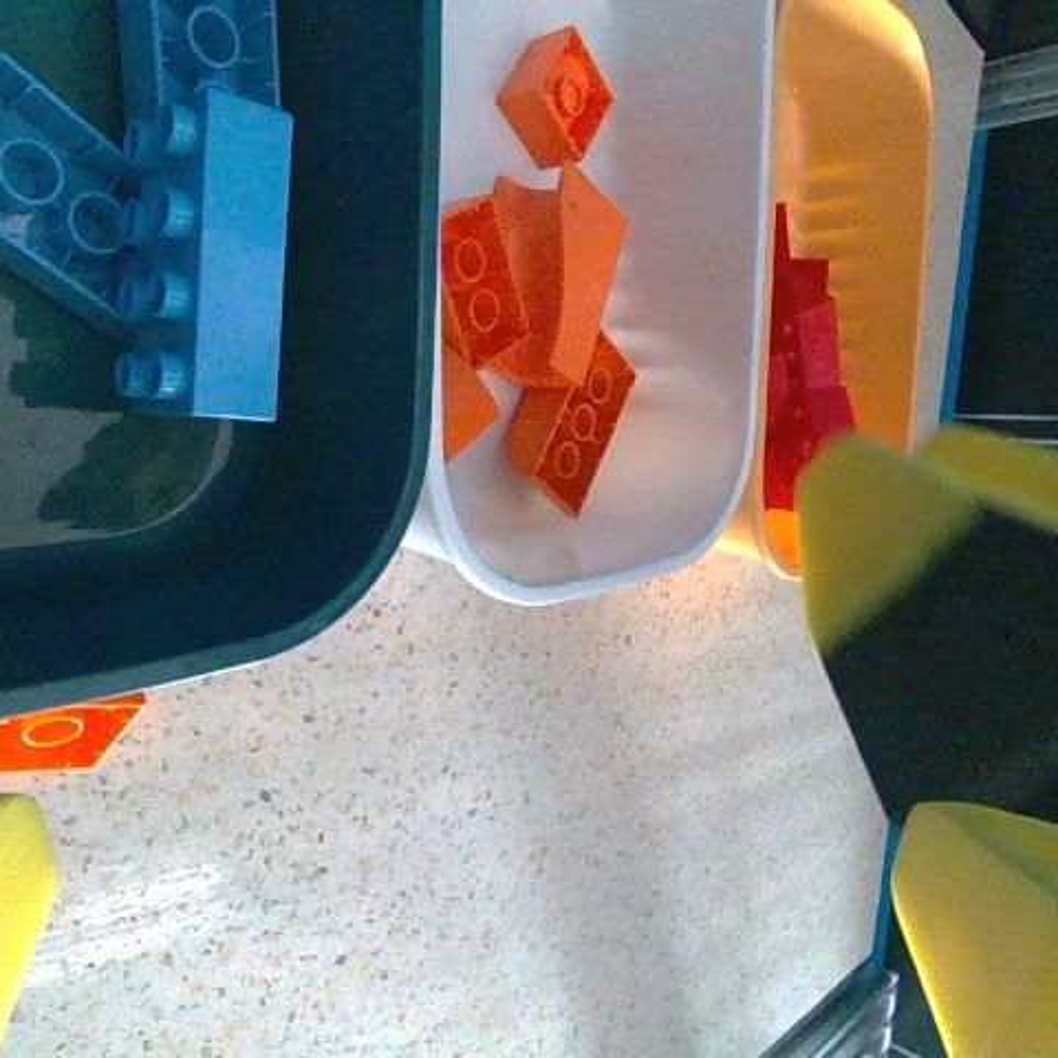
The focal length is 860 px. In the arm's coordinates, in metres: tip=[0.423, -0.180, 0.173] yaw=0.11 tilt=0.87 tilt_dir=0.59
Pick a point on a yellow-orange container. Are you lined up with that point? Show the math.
Yellow-orange container: pixel (851, 67)
Where the gripper would land if lowered straight down: (112, 674)
Offset right in the image: about 0.357 m
Offset up in the image: about 0.211 m
Image right, in the arm's axes = (cos(yaw), sin(yaw)) = (cos(0.11), sin(0.11)) = (0.994, 0.110)
Image up, in the arm's axes = (-sin(yaw), cos(yaw)) = (-0.110, 0.994)
Move = offset right * image right + offset up * image up = 0.357 * (0.994, 0.110) + 0.211 * (-0.110, 0.994) = (0.332, 0.249) m
New position = tip + move = (0.423, -0.180) + (0.332, 0.249) = (0.755, 0.069) m
Length of the move = sqrt(0.332^2 + 0.249^2) = 0.415 m
Lined up (within 0.02 m)? 0.415 >= 0.02, so no
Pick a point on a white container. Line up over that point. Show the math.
White container: pixel (682, 155)
Where the gripper would land if lowered straight down: (112, 674)
Offset right in the image: about 0.230 m
Offset up in the image: about 0.147 m
Image right, in the arm's axes = (cos(yaw), sin(yaw)) = (cos(0.11), sin(0.11)) = (0.994, 0.110)
Image up, in the arm's axes = (-sin(yaw), cos(yaw)) = (-0.110, 0.994)
Move = offset right * image right + offset up * image up = 0.230 * (0.994, 0.110) + 0.147 * (-0.110, 0.994) = (0.212, 0.171) m
New position = tip + move = (0.423, -0.180) + (0.212, 0.171) = (0.635, -0.009) m
Length of the move = sqrt(0.212^2 + 0.171^2) = 0.272 m
Lined up to begin with (within 0.02 m)? 0.272 >= 0.02, so no
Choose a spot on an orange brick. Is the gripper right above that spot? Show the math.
Orange brick: pixel (558, 100)
Where the gripper would land if lowered straight down: (112, 674)
Offset right in the image: about 0.178 m
Offset up in the image: about 0.157 m
Image right, in the arm's axes = (cos(yaw), sin(yaw)) = (cos(0.11), sin(0.11)) = (0.994, 0.110)
Image up, in the arm's axes = (-sin(yaw), cos(yaw)) = (-0.110, 0.994)
Move = offset right * image right + offset up * image up = 0.178 * (0.994, 0.110) + 0.157 * (-0.110, 0.994) = (0.160, 0.176) m
New position = tip + move = (0.423, -0.180) + (0.160, 0.176) = (0.583, -0.004) m
Length of the move = sqrt(0.160^2 + 0.176^2) = 0.238 m
Lined up (within 0.02 m)? 0.238 >= 0.02, so no
